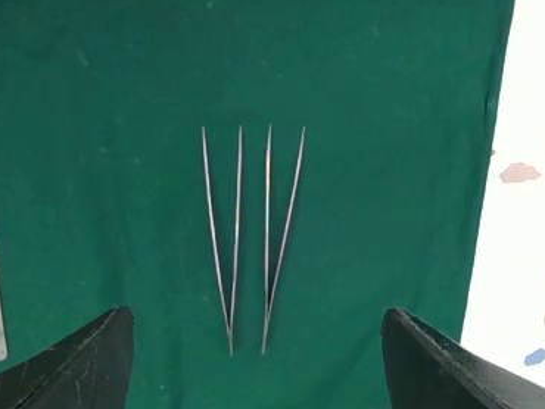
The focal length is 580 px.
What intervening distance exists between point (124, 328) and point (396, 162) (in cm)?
18.1

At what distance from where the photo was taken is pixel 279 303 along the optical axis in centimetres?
31.7

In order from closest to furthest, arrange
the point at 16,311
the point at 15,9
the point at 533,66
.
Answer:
the point at 15,9 < the point at 533,66 < the point at 16,311

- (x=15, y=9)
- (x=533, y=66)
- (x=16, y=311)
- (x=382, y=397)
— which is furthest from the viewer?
(x=382, y=397)

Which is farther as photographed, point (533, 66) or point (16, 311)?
point (16, 311)

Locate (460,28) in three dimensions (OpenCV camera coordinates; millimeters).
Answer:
(82, -76, 260)

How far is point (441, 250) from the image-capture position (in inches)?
12.09

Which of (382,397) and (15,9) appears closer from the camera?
(15,9)

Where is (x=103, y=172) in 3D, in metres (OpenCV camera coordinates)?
(-0.082, -0.015, 0.282)

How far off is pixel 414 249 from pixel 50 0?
20.9 cm

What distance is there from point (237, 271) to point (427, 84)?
132 millimetres

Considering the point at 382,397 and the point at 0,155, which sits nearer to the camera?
the point at 0,155

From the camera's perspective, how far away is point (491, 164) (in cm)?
28.9

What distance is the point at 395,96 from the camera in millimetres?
271

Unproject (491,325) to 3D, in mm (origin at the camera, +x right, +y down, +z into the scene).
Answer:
(126, 70, 331)

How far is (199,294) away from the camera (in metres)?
0.313

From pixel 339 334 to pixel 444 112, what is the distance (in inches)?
5.31

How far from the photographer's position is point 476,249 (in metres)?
0.307

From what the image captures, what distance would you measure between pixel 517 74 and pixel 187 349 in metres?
0.222

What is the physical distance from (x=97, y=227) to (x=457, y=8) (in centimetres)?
19.7

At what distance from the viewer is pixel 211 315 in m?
0.319

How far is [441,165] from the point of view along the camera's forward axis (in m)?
0.287

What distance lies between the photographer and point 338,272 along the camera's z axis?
311 millimetres
